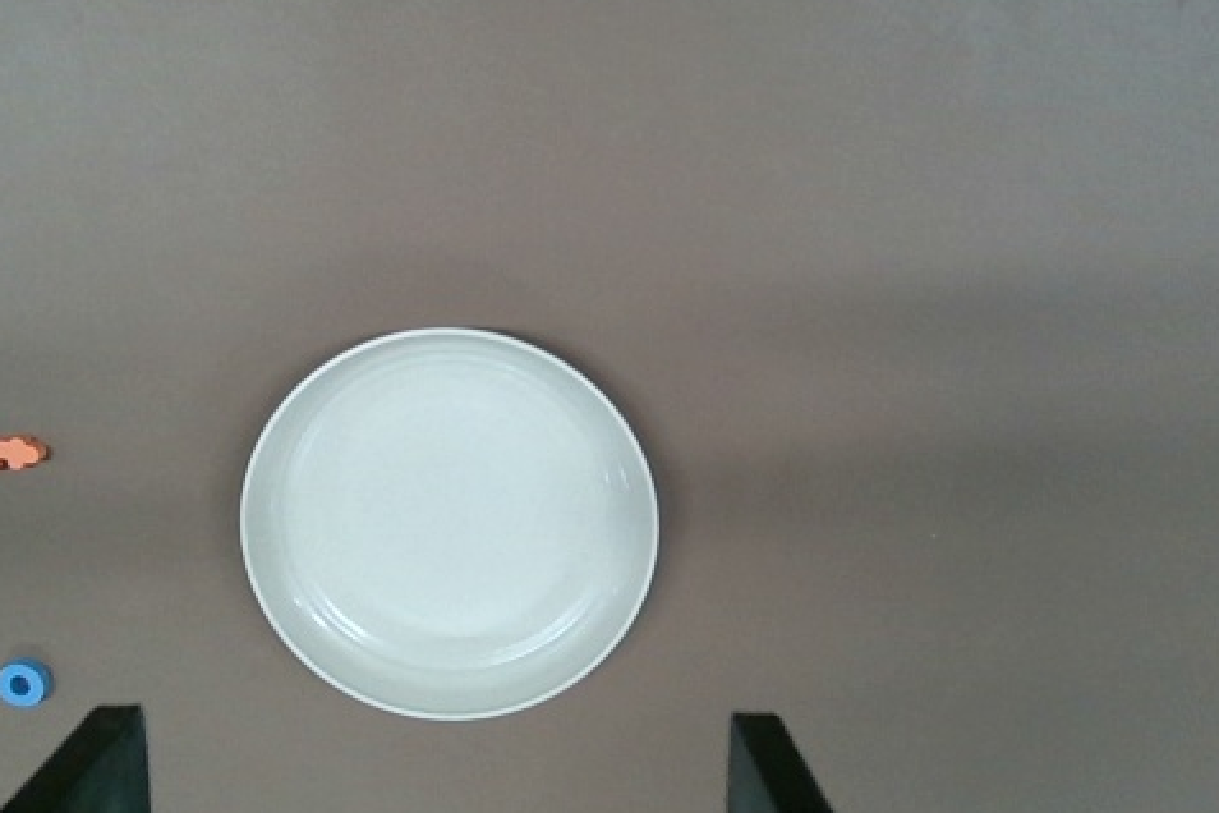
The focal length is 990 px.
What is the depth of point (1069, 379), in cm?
47.2
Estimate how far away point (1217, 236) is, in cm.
45.6
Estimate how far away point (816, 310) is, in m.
0.47
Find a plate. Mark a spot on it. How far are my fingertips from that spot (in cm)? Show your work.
Where the fingertips would meet: at (447, 735), depth ≈ 16.4 cm
Plate: at (451, 510), depth ≈ 48.9 cm
Ahead = object depth − fingertip depth = 48.9 − 16.4 = 32.5 cm
Right of the fingertips ≈ -1.9 cm
Down from the fingertips ≈ 0.7 cm
Straight-line distance = √(ahead² + right² + down²) = √(32.5² + (-1.9)² + 0.7²) = 32.6 cm
